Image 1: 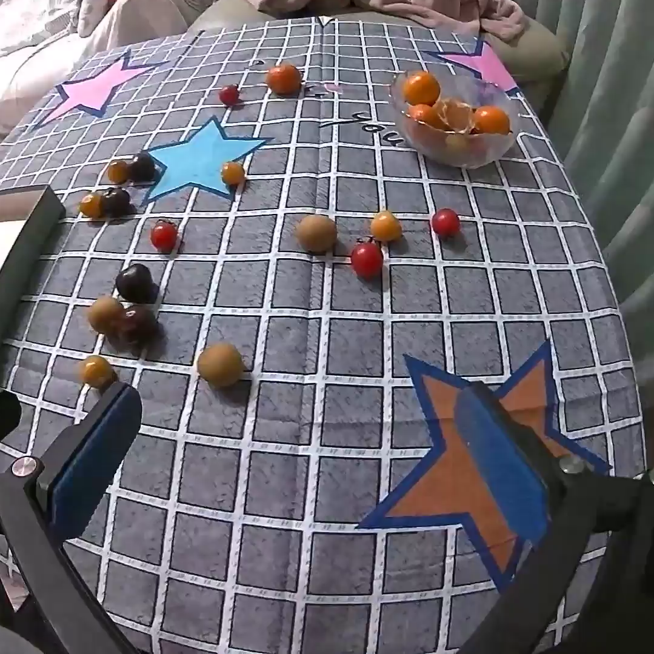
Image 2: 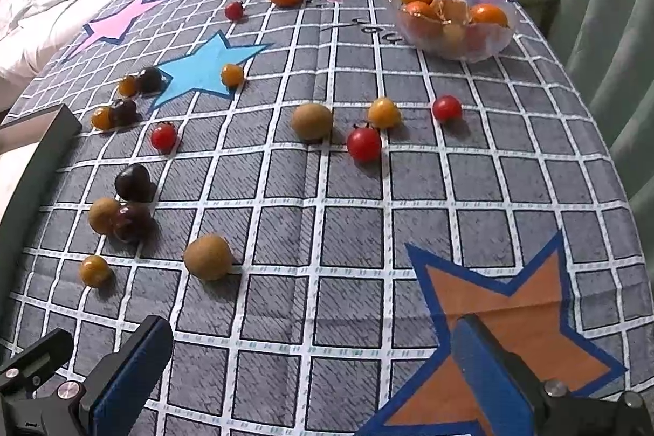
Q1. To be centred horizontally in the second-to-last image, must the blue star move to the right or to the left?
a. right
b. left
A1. a

